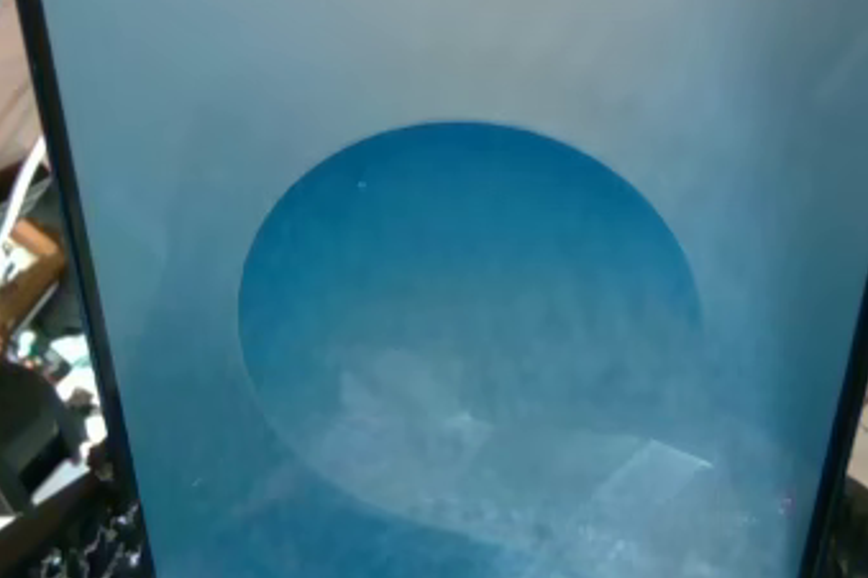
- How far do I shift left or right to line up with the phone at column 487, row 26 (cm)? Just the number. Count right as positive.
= +0.2
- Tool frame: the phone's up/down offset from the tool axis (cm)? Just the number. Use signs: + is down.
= -5.6
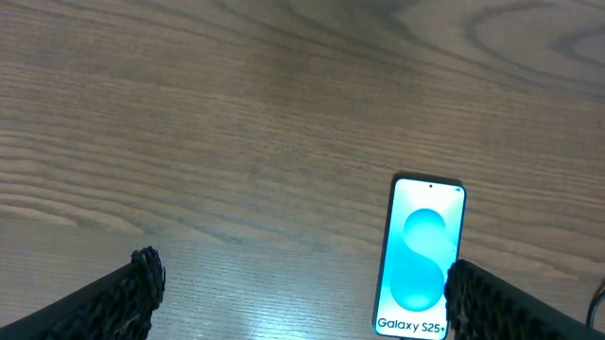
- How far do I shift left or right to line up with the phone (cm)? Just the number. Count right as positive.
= +11.7
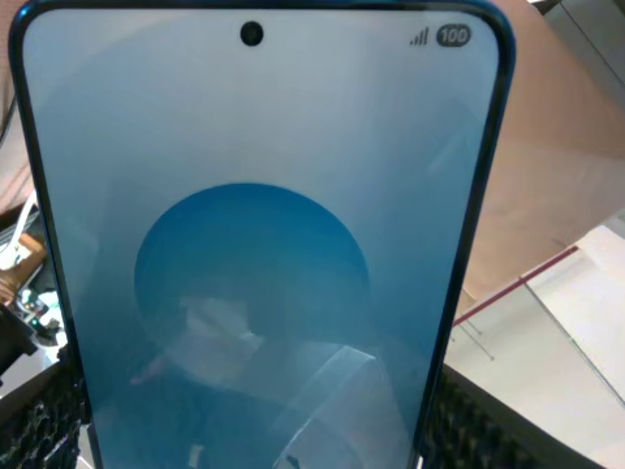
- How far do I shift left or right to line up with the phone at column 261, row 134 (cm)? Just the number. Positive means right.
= +0.2
